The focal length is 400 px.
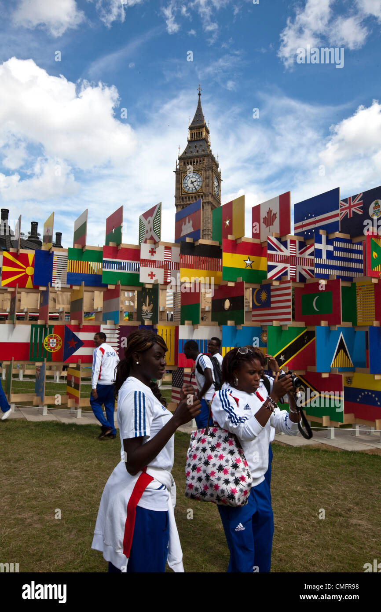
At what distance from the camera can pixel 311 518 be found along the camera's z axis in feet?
13.5

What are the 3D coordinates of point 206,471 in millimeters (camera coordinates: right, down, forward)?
(93, 987, 2406)

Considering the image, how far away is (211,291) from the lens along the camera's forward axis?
8539 mm

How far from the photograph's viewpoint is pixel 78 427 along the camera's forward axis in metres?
7.92

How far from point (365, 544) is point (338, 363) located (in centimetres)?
421

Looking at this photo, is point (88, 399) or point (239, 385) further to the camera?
point (88, 399)

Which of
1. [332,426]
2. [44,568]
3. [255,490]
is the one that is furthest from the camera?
[332,426]

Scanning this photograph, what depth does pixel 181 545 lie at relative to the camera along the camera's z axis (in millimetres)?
3592

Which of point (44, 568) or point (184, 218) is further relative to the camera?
point (184, 218)

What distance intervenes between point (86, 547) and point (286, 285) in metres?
5.52

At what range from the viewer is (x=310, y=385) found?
7.69 m

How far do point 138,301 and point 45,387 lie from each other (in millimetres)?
6248

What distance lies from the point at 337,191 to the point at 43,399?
23.9 ft

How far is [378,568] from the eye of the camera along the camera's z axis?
10.7 ft

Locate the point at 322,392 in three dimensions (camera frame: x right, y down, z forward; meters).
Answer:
(2.45, 1.61, 7.48)

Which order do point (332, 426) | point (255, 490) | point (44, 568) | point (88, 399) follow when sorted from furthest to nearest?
point (88, 399)
point (332, 426)
point (44, 568)
point (255, 490)

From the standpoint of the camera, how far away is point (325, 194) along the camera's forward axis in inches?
309

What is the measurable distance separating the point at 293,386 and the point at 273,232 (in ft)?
19.5

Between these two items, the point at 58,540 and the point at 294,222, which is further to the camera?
the point at 294,222

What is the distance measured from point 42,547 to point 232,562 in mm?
1910

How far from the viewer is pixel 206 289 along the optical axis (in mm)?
8477

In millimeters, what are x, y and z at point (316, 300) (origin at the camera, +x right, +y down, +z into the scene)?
(2430, -98, 7789)

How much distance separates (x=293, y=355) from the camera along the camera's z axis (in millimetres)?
7660
